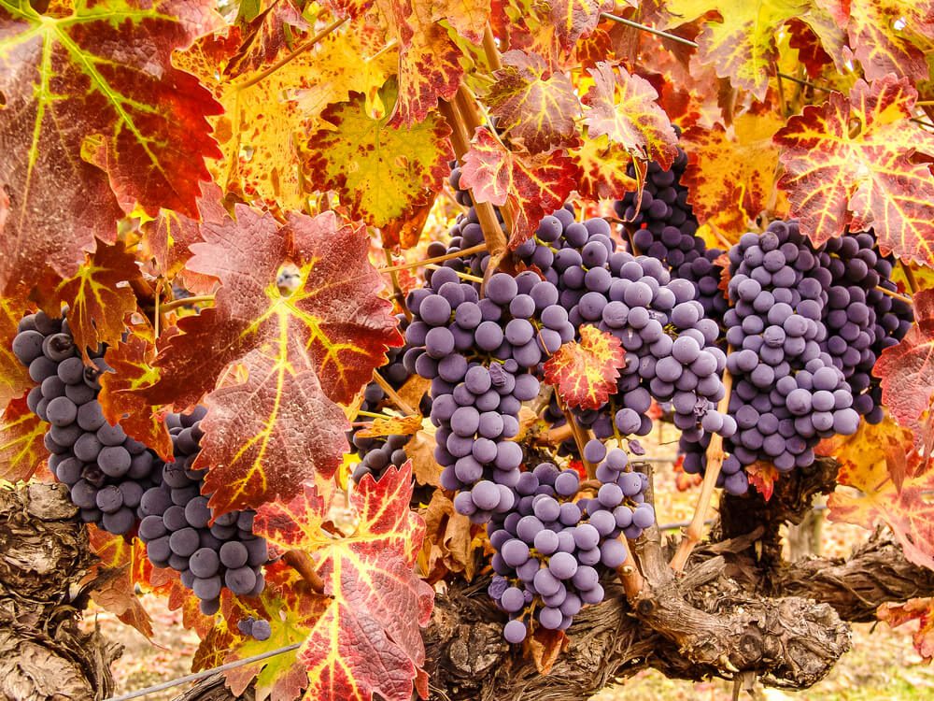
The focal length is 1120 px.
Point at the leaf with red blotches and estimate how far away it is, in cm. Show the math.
Location: (276, 351)
Edges: (240, 506), (307, 217)
Span in the image = √((307 − 240)² + (506 − 217)²) = 297 px
True span ≈ 11.4 cm
Depth = focal length × true span ÷ span in the image = 1120 × 11.4 ÷ 297 = 43.0 cm
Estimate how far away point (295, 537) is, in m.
0.478
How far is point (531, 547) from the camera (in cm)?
56.2
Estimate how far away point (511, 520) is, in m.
0.567
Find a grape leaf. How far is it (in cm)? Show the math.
Location: (377, 159)
Edges: (304, 148), (448, 172)
Span in the image = √((448 − 304)² + (172 − 148)²) = 146 px
True span ≈ 7.5 cm
Depth = focal length × true span ÷ span in the image = 1120 × 7.5 ÷ 146 = 57.5 cm
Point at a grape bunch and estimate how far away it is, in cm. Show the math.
Location: (82, 427)
Edges: (30, 315), (131, 530)
Span in the image = √((131 − 30)² + (530 − 315)²) = 238 px
True span ≈ 10.1 cm
Depth = focal length × true span ÷ span in the image = 1120 × 10.1 ÷ 238 = 47.5 cm
